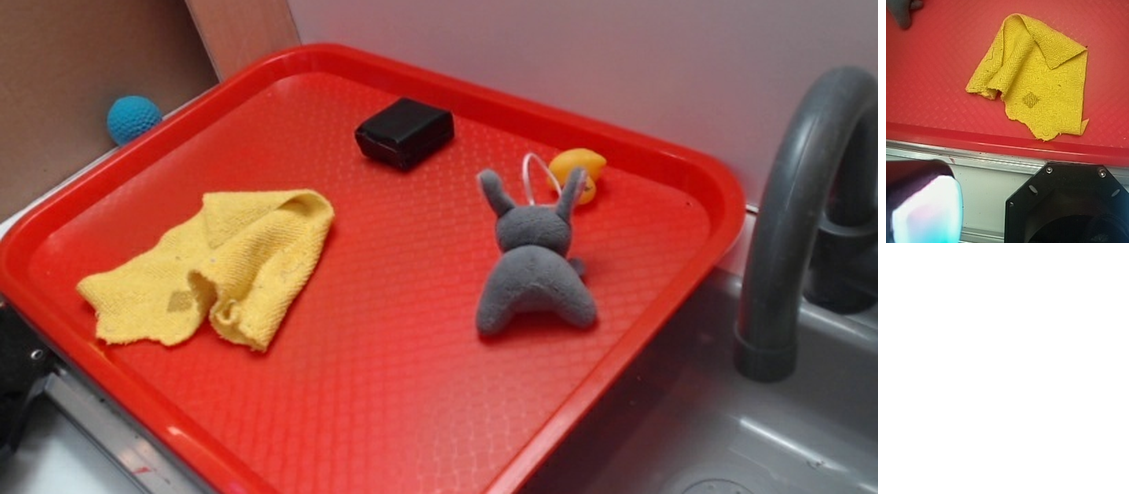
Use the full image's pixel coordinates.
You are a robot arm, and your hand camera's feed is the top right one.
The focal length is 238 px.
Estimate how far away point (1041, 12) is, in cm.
30.4
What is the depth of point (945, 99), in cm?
29.8
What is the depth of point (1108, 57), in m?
0.300
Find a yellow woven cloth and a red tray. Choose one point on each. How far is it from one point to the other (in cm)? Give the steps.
Yellow woven cloth: pixel (1034, 76), depth ≈ 29.5 cm
Red tray: pixel (1122, 137), depth ≈ 29.3 cm
Difference across the image ≈ 13.3 cm
Depth difference = 29.5 - 29.3 = 0.2 cm
Straight-line distance = sqrt(difference across the image^2 + depth difference^2) = sqrt(13.3^2 + 0.2^2) = 13.3 cm
